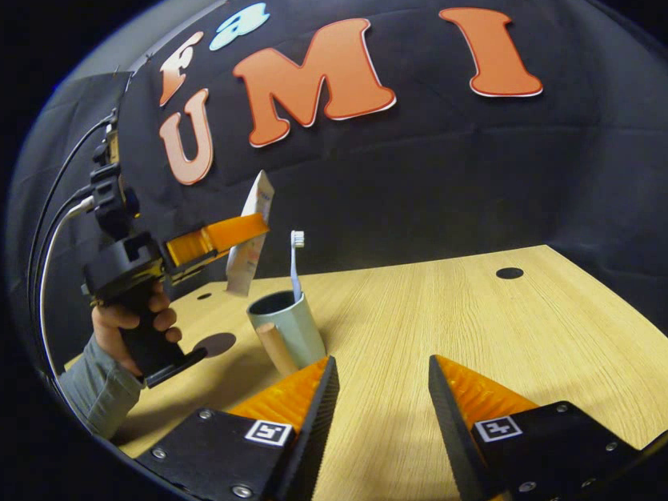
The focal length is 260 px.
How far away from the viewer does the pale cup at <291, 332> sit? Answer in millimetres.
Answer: 279 millimetres
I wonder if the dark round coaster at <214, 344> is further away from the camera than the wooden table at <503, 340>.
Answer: Yes
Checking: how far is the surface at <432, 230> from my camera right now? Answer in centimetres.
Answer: 51.9 centimetres
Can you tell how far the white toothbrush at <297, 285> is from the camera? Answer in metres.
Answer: 0.317 metres
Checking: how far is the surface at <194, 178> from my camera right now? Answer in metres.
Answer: 0.679 metres
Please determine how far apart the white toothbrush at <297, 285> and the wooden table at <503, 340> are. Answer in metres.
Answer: 0.262 metres
